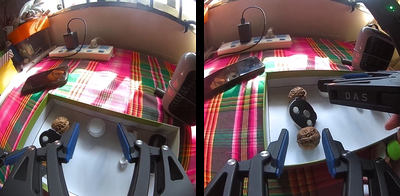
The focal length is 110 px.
Checking: how far is the walnut located at <308, 138> from the spot at <321, 83> in cm?

8.0

Find the real distance, not the image one, between the spot at <235, 142> and the white box located at <341, 134>. In cm, please.

15.3

How far away does the walnut located at <308, 138> sit from the point where this was shot in cm?

12.1

the spot at <331, 66> or the spot at <321, 83> nearer to camera

spot at <321, 83>

How far is it from the spot at <299, 129> over to the spot at <360, 99> in cm?

9.9

